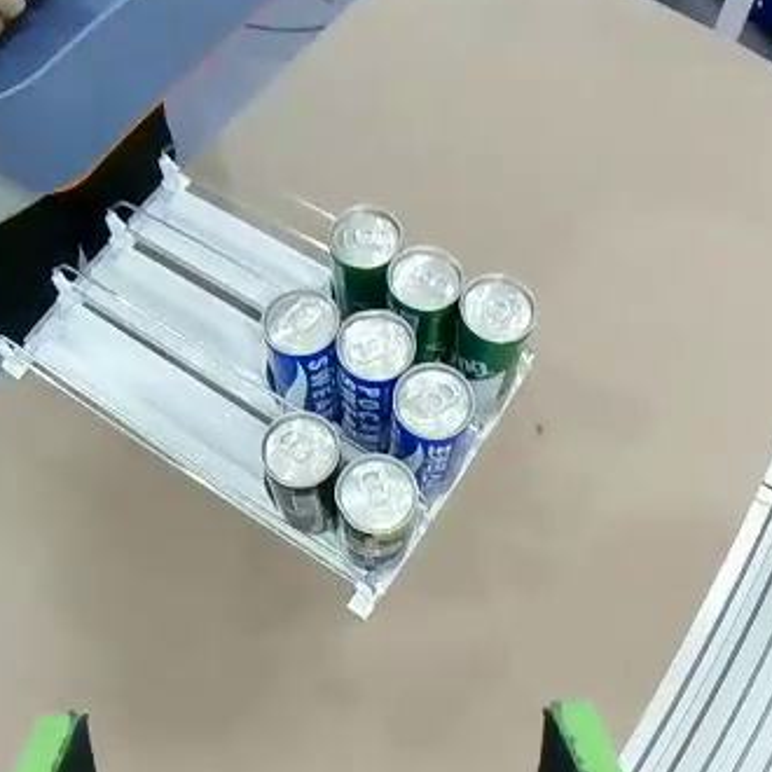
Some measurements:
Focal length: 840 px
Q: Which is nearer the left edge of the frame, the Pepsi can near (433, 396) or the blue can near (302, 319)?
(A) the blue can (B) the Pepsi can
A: (A)
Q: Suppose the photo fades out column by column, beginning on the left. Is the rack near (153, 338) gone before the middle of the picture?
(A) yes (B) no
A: (A)
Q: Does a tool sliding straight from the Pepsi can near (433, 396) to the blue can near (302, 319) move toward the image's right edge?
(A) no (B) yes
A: (A)
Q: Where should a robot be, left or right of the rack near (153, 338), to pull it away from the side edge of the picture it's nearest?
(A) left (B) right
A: (B)
